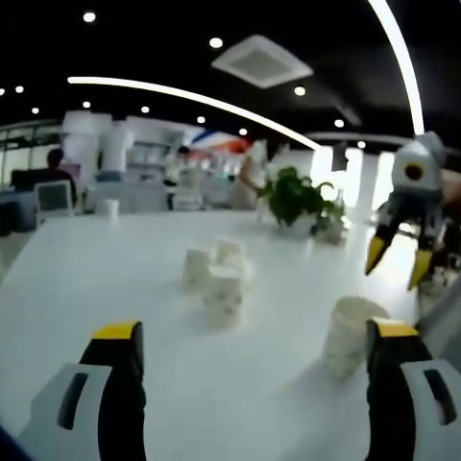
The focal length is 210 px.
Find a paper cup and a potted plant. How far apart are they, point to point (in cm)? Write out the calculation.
Paper cup: at (345, 343), depth ≈ 17.7 cm
Potted plant: at (298, 206), depth ≈ 83.6 cm
Difference across the image ≈ 25.9 cm
Depth difference = 83.6 − 17.7 = 65.9 cm
Distance = √(difference across the image² + depth difference²) = √(25.9² + 65.9²) = 70.8 cm
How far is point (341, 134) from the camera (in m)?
4.28
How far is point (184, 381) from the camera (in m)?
0.17
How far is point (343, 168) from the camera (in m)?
2.02
